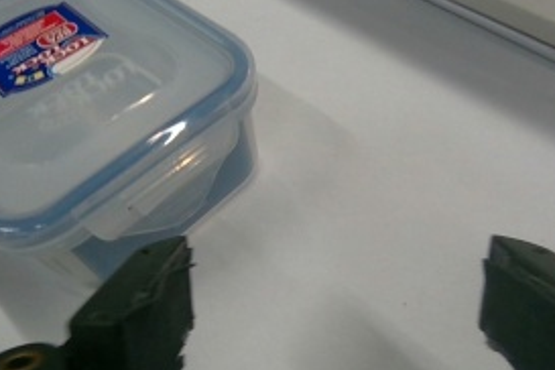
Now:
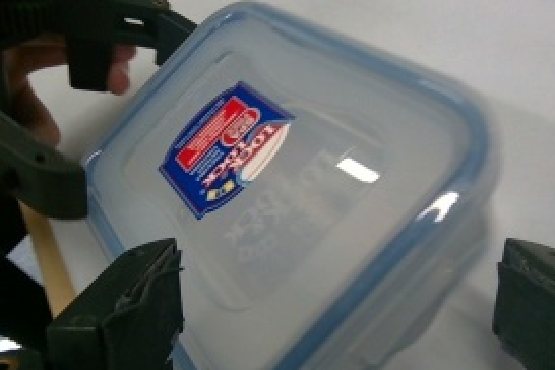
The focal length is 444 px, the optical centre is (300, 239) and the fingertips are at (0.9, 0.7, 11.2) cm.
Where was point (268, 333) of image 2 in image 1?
[55, 178]
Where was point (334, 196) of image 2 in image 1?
[130, 91]
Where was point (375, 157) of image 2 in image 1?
[166, 71]
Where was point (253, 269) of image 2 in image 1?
[50, 135]
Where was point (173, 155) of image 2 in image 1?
out of view
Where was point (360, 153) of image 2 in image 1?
[156, 67]
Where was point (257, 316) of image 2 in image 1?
[48, 167]
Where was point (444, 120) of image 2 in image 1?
[220, 58]
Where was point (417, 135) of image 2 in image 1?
[200, 62]
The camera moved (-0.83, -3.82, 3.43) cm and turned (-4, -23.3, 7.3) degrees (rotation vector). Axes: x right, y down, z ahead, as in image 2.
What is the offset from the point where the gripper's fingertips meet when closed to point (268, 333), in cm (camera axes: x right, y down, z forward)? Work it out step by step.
Match in image 1: (55, 178)
Lens distortion: small
Corrected for the turn = (55, 178) rotated by (4, 23.3, -7.3) degrees = (248, 173)
Shift in y = 173 - 333 = -160 px
Pixels from centre = 173 - 239 = -66 px
Depth = (focal length * move down - pixels from centre * move ahead) / shift = (444 * (-3.82) - (-66) * 3.43) / (-160) = (-1696.08 - (-226.38)) / (-160) = -1469.7 / (-160) = 9.2 cm
Right of the camera = (x - centre x) * depth / focal length = (268 - 300) * 9.2 / 444 = -0.7 cm
Down from the camera = (y - centre y) * depth / focal length = (333 - 239) * 9.2 / 444 = 1.9 cm
Offset = (right, down, depth) - fingertips = (-0.7, 1.9, 9.2) - (0.9, 0.7, 11.2) = (-1.6, 1.2, -2.0) cm
Would closing now pinch that exact spot? yes
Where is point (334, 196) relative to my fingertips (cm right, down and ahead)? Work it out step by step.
Match in image 1: (130, 91)
Lens distortion: small
Corrected for the turn = (130, 91) rotated by (4, 23.3, -7.3) degrees = (298, 79)
Shift in y = 79 - 196 = -117 px
Pixels from centre = 79 - 239 = -160 px
Depth = (focal length * move down - pixels from centre * move ahead) / shift = (444 * (-3.82) - (-160) * 3.43) / (-117) = (-1696.08 - (-548.8)) / (-117) = -1147.28 / (-117) = 9.8 cm
Right of the camera = (x - centre x) * depth / focal length = (334 - 300) * 9.8 / 444 = 0.8 cm
Down from the camera = (y - centre y) * depth / focal length = (196 - 239) * 9.8 / 444 = -0.9 cm
Offset = (right, down, depth) - fingertips = (0.8, -0.9, 9.8) - (0.9, 0.7, 11.2) = (-0.1, -1.6, -1.4) cm
Would closing now pinch that exact spot? no
